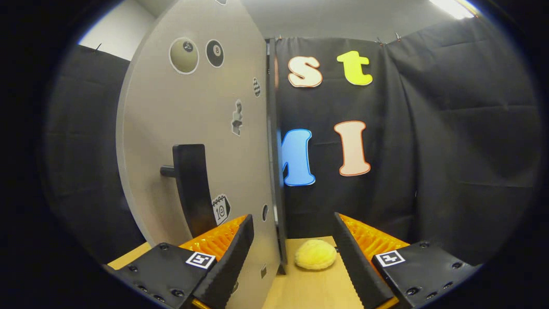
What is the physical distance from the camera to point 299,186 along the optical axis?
845mm

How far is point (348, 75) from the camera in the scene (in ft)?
2.444

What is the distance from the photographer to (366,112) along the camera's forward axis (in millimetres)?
736

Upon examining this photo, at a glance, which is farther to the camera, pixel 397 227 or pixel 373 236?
pixel 397 227

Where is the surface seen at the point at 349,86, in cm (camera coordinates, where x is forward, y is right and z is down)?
(74.6, 38.8, -41.2)

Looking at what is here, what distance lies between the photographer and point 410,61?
20.46 inches

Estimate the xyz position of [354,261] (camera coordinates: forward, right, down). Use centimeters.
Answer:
(7.8, 4.8, 8.2)

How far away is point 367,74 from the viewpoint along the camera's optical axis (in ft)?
2.355

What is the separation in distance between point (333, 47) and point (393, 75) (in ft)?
1.321

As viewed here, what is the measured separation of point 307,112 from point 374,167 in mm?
474

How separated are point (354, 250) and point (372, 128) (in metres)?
0.816

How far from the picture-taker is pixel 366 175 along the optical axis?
754 millimetres

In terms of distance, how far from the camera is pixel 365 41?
68.9 centimetres

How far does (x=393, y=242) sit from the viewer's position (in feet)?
0.254

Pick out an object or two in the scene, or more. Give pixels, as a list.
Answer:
- shoe cabinet door (192, 112)
- black bar handle (192, 184)
- wooden table (311, 299)
- fluffy yellow shoe (316, 255)

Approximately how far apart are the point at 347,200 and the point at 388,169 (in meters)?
0.279

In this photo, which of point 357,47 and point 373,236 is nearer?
point 373,236
